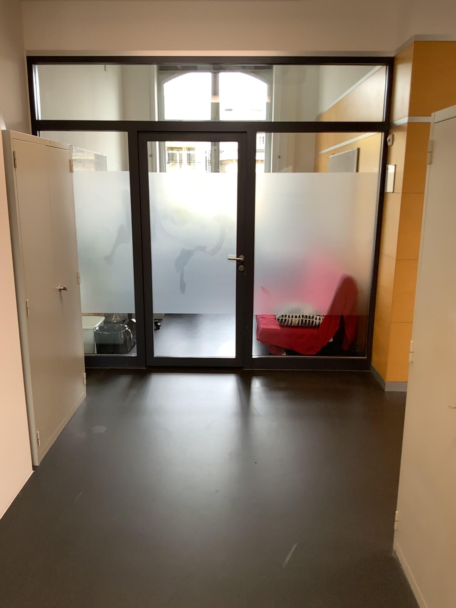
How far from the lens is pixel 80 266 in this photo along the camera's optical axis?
443 centimetres

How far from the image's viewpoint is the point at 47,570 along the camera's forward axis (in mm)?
2152

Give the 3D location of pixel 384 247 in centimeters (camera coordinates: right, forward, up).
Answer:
(134, 428, 43)

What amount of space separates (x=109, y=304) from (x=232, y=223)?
1.32 metres

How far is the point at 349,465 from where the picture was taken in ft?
9.75

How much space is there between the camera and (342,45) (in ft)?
13.3

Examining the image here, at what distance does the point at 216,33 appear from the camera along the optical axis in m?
3.97

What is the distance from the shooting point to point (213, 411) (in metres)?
3.73

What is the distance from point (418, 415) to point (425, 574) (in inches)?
22.7

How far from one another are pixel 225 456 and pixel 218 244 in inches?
76.5

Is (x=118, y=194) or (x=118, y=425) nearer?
(x=118, y=425)

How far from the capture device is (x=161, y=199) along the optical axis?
432 centimetres

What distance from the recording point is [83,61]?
4.02 m

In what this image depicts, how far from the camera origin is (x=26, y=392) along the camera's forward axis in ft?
8.91

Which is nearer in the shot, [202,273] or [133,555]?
[133,555]

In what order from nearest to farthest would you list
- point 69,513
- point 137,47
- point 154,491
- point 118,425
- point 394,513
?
point 394,513 < point 69,513 < point 154,491 < point 118,425 < point 137,47

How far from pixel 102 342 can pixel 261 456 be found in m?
2.22

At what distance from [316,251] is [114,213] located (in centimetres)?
178

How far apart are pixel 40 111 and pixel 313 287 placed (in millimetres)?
2892

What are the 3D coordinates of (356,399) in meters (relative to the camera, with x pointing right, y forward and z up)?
(1.01, 3.93, -0.80)

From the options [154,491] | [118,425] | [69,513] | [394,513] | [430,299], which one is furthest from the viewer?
[118,425]

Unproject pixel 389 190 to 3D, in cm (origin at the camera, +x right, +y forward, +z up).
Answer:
(135, 419, 89)
